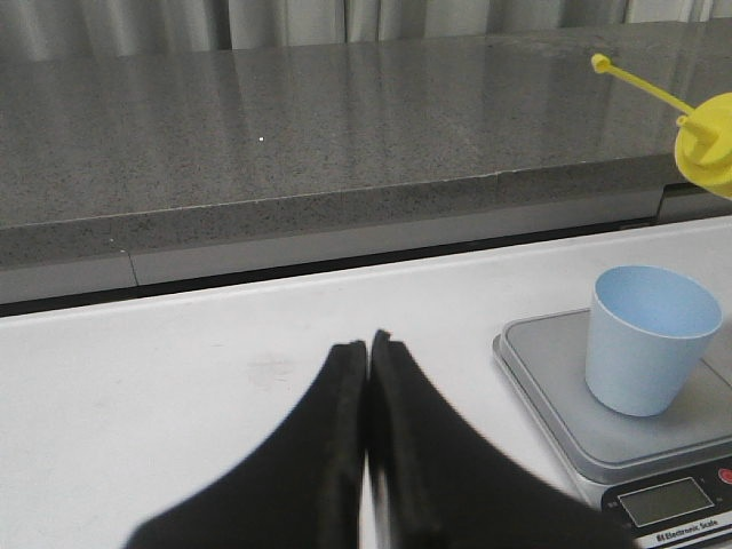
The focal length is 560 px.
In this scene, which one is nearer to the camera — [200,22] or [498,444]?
[498,444]

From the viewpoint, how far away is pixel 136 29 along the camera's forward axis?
1.021 meters

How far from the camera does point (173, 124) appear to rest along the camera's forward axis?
70.9 centimetres

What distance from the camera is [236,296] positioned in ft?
1.856

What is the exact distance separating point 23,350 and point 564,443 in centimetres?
45.7

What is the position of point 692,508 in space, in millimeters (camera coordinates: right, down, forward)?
(201, 160, 348)

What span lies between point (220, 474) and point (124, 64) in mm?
811

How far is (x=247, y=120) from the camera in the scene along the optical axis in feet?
2.353

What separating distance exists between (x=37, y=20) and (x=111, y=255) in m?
0.672

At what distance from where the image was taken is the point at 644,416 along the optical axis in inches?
15.14

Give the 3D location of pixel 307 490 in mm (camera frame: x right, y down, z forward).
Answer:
(-7, 28, 65)

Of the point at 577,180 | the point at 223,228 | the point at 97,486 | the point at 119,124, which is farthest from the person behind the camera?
the point at 119,124

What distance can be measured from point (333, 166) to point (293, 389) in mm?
243

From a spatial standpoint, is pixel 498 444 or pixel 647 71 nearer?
pixel 498 444

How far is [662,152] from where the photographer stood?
1.993ft

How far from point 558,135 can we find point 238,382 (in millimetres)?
452

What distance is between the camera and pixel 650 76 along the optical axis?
33.63 inches

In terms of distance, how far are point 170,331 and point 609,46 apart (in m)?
0.902

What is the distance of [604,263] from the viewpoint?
0.603 metres

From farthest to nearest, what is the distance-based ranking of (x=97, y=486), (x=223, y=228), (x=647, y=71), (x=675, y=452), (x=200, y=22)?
(x=200, y=22) → (x=647, y=71) → (x=223, y=228) → (x=97, y=486) → (x=675, y=452)

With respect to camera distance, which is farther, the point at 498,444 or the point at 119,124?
the point at 119,124

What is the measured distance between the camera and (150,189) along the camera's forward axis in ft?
1.817

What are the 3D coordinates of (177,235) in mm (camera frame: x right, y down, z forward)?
(-180, -13, 536)
